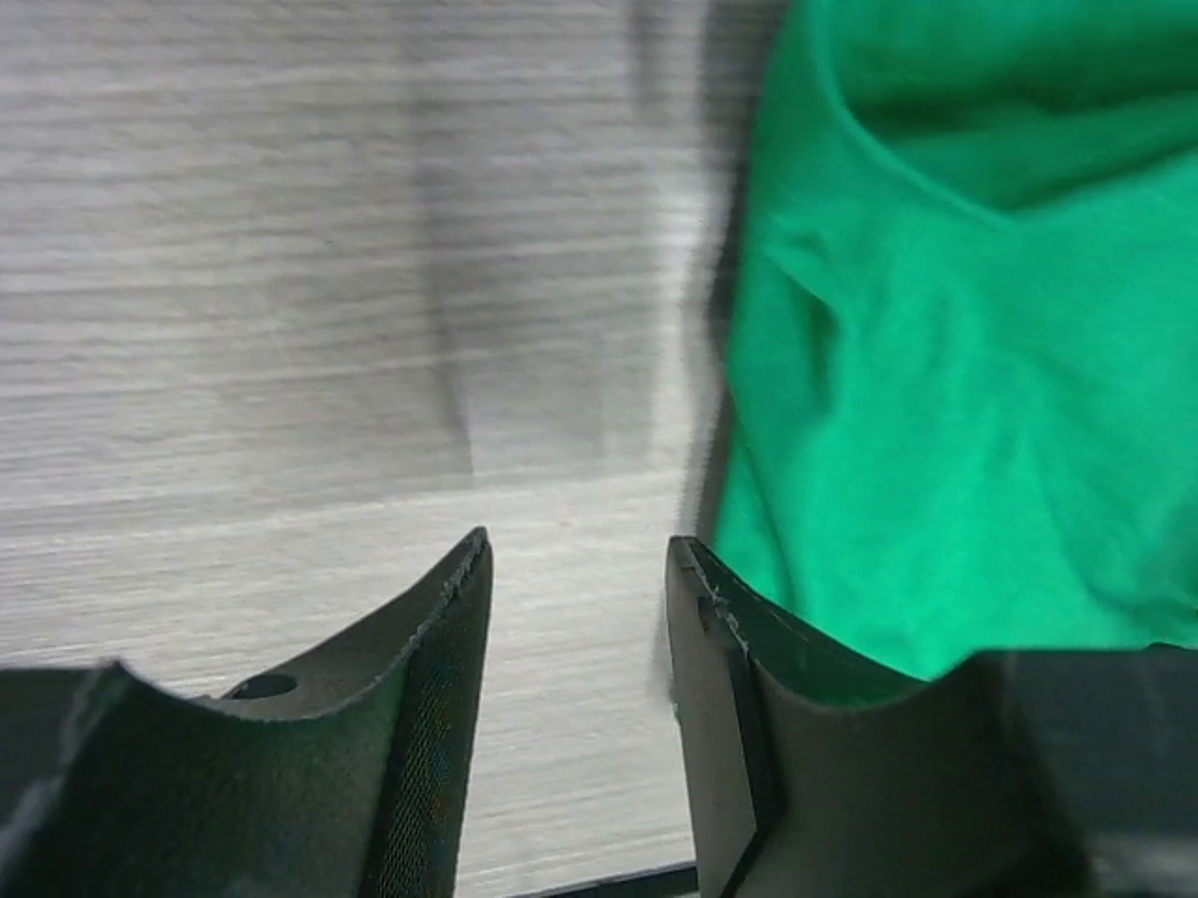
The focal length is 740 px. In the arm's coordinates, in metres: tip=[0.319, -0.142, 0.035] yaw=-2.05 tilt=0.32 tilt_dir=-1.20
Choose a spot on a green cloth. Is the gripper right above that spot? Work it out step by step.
Green cloth: pixel (963, 354)
Where the gripper would land: (563, 475)
Gap right in the image: about 0.084 m
Gap up in the image: about 0.030 m
Image right, in the arm's axes = (cos(yaw), sin(yaw)) = (cos(-2.05), sin(-2.05)) = (-0.461, -0.887)
Image up, in the arm's axes = (-sin(yaw), cos(yaw)) = (0.887, -0.461)
Move = gap right * image right + gap up * image up = 0.084 * (-0.461, -0.887) + 0.030 * (0.887, -0.461) = (-0.012, -0.088) m
New position = tip + move = (0.319, -0.142) + (-0.012, -0.088) = (0.307, -0.230) m
Distance to move = sqrt((-0.012)^2 + (-0.088)^2) = 0.089 m
Lined up (within 0.02 m)? 0.089 >= 0.02, so no
